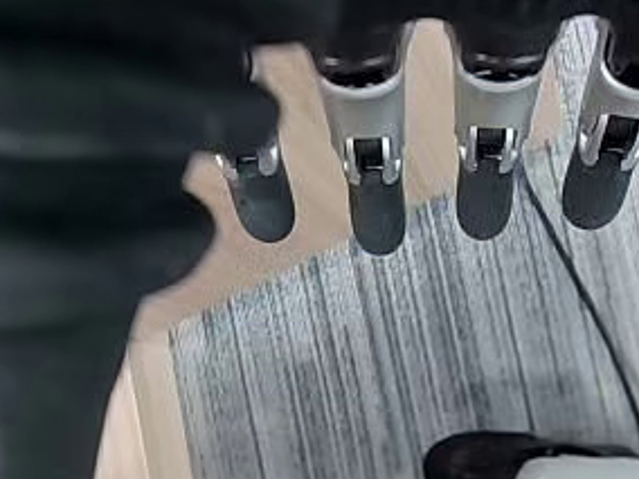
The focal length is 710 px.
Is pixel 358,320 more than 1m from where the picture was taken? no
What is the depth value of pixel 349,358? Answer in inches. 25.8in
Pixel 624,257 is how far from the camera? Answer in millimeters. 593mm
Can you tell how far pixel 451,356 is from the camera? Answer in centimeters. 62.4cm
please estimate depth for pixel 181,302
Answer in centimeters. 62.6cm
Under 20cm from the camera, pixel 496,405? no
